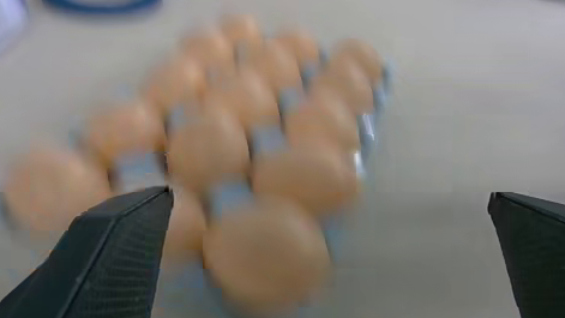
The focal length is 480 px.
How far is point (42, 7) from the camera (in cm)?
43.0
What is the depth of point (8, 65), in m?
0.341
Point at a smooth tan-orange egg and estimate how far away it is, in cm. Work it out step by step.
Pixel: (278, 239)
Endpoints: (217, 284), (320, 230)
Apparent size = sqrt((320 - 217)^2 + (284 - 230)^2) = 116 px
Actual size ≈ 4.4 cm
Distance from the camera = focal length * actual size / apparent size = 480 * 4.4 / 116 = 18.2 cm
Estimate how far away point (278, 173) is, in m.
0.204
